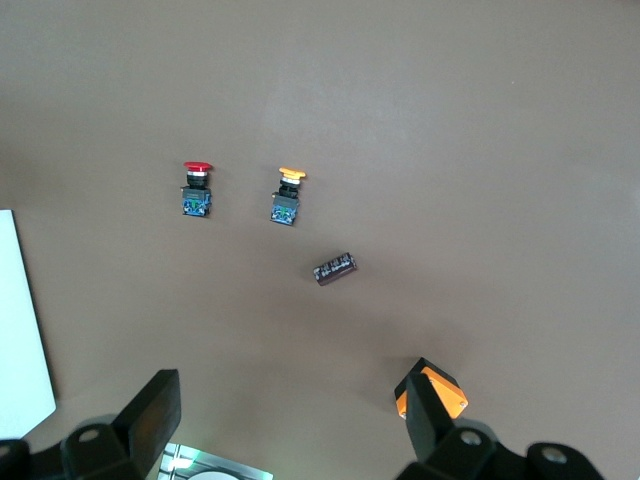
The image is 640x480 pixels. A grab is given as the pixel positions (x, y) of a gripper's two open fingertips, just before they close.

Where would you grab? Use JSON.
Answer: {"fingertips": [[328, 253], [342, 281]]}

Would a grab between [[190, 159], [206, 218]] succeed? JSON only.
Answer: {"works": true}

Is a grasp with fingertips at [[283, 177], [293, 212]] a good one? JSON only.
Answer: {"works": false, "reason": "too_narrow"}

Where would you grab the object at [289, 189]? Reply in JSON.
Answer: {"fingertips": [[269, 191], [306, 199]]}

